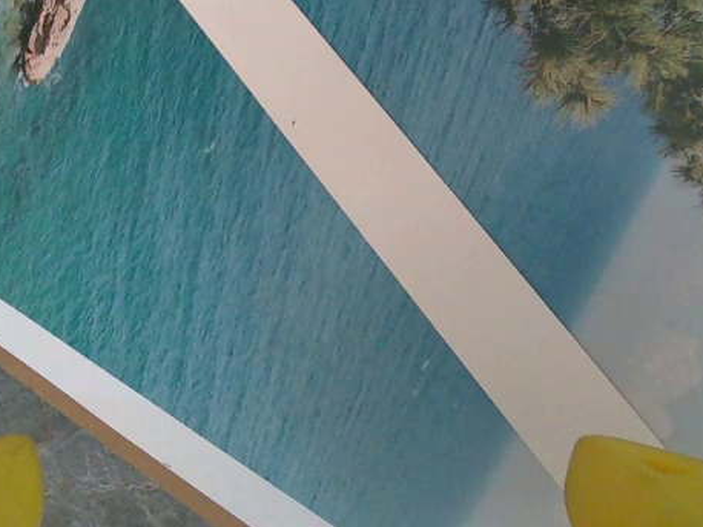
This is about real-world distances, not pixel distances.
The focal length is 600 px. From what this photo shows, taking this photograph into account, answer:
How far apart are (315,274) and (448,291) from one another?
0.04 metres

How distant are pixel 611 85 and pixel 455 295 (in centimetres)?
6.1

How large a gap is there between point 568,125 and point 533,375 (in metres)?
0.06

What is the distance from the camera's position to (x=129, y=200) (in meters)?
0.18

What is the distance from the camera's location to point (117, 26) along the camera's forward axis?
18.0 centimetres

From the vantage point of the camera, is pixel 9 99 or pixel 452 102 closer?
pixel 452 102

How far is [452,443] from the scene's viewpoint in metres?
0.16

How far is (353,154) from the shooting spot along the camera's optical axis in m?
0.16

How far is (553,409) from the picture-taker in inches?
5.90

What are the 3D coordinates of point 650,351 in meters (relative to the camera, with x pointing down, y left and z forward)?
(0.020, -0.067, 0.142)

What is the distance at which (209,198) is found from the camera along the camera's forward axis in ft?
0.57

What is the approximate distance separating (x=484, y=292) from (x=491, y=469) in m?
0.04

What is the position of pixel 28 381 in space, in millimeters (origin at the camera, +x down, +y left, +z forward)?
(43, 116, 207)

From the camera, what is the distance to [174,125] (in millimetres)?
176

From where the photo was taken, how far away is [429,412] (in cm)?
16.0

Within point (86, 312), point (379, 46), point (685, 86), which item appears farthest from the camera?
point (86, 312)

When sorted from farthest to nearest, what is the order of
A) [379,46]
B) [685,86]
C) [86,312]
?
[86,312] > [379,46] > [685,86]

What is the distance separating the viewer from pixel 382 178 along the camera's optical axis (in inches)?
6.20

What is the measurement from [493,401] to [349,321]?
42 mm

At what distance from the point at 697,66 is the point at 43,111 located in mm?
188

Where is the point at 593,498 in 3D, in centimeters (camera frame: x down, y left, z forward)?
(3.4, -3.5, 9.1)

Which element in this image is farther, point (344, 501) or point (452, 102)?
point (344, 501)

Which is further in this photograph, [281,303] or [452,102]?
[281,303]
